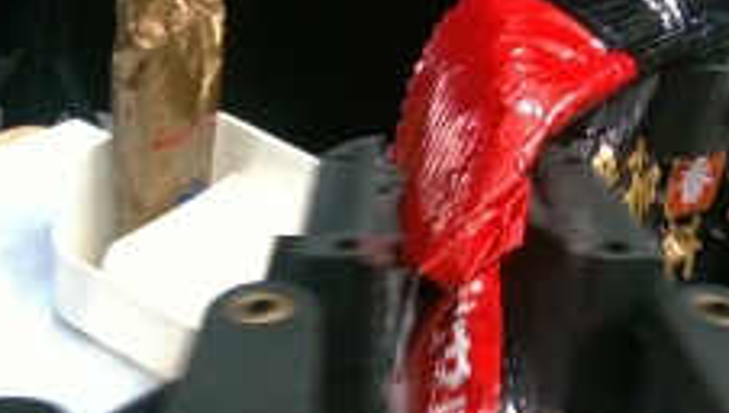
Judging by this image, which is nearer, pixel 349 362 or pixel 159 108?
pixel 349 362

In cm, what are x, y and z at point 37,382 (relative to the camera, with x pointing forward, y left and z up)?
(34.3, 15.8, -8.5)

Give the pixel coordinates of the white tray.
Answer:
(185, 259)

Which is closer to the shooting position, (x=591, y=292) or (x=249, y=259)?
(x=591, y=292)

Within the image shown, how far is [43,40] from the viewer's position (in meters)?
1.275

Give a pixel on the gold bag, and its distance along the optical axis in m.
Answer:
(162, 88), 0.360 m

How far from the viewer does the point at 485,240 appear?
3.30 inches

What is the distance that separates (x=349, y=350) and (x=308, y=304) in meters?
0.011

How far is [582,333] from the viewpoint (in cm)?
7.6

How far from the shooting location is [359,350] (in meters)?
0.084

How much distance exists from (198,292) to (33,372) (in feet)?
0.283

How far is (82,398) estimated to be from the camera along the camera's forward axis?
13.57 inches

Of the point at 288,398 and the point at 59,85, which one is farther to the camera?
the point at 59,85

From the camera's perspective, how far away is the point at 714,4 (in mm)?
149

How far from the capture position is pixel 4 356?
1.152 feet

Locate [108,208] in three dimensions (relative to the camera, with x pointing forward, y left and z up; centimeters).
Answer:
(38.9, 14.1, -0.1)

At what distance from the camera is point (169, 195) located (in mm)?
398

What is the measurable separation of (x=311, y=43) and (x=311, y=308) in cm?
92.3
